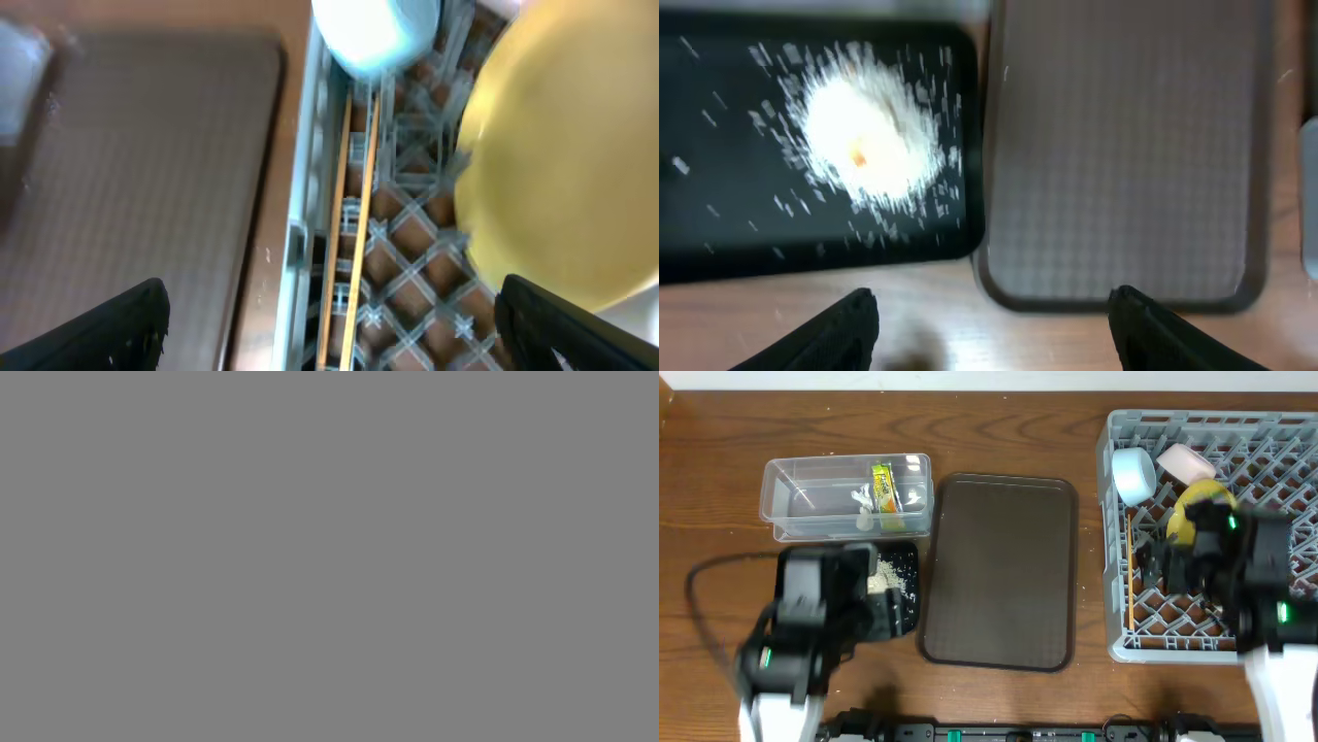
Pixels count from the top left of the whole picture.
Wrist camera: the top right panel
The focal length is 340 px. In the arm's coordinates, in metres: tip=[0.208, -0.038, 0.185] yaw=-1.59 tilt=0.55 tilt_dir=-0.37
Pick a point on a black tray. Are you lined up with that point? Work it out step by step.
Black tray: pixel (721, 217)
Spot straight below the gripper: (943, 237)
Gap right in the picture ≈ -0.168 m
Gap up in the picture ≈ 0.016 m
Picture right, in the arm's axes = (cos(yaw), sin(yaw)) = (cos(-1.59), sin(-1.59)) = (-0.019, -1.000)
Picture up, in the arm's axes = (-sin(yaw), cos(yaw)) = (1.000, -0.019)
Move = gap right × picture right + gap up × picture up = -0.168 × (-0.019, -1.000) + 0.016 × (1.000, -0.019) = (0.019, 0.168) m
Goal = tip + move = (0.208, -0.038) + (0.019, 0.168) = (0.227, 0.130) m
Distance to move = √(0.019² + 0.168²) = 0.169 m
Lined up (within 0.02 m)? 0.169 ≥ 0.02, so no
